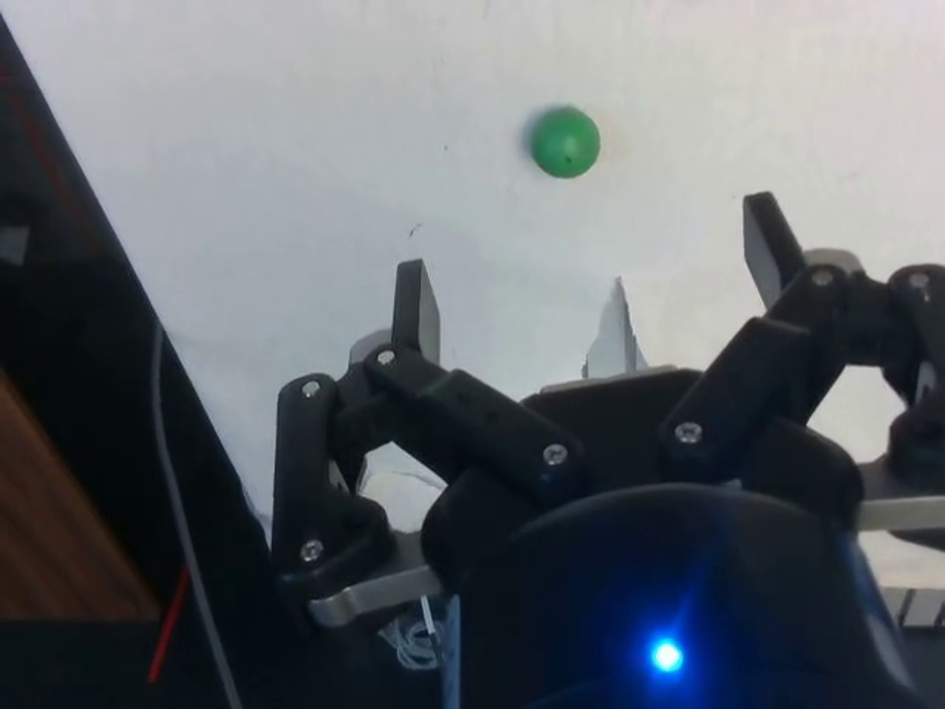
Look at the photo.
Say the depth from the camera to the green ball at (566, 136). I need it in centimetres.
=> Its depth is about 55.8cm.
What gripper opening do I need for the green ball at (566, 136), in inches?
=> Probably around 1.6in.
